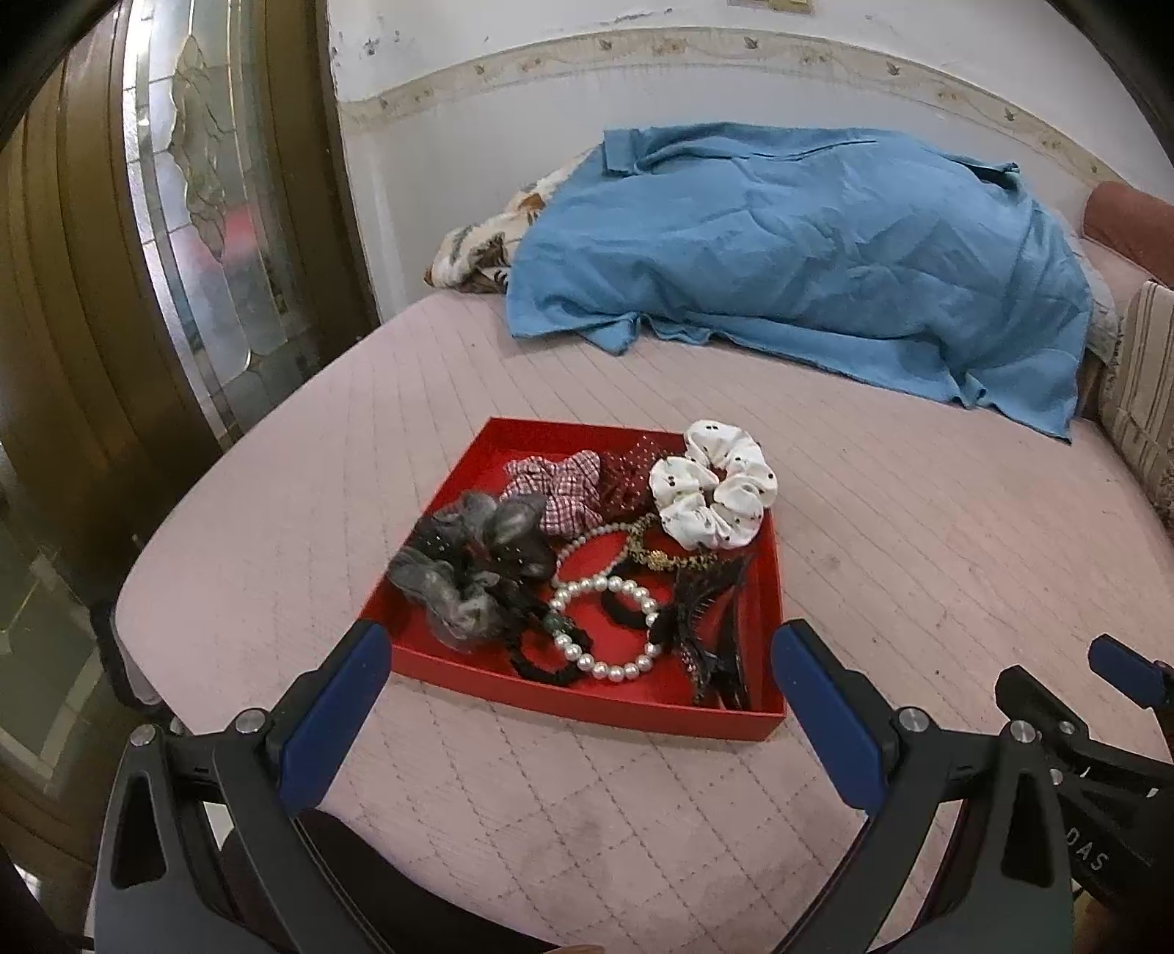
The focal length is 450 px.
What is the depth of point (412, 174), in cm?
87.6
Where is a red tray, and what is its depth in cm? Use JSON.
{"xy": [654, 704], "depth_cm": 18.9}
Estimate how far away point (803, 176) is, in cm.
54.2
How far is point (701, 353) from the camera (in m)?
0.562
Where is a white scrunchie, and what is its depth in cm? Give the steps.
Location: (682, 481)
Edge pixels: (679, 457), (758, 530)
Size in pixels = sqrt((758 - 679)**2 + (530 - 457)**2) = 108 px
Physical size ~ 7.3 cm
Distance = focal length * physical size / size in pixels = 450 * 7.3 / 108 = 30.4 cm
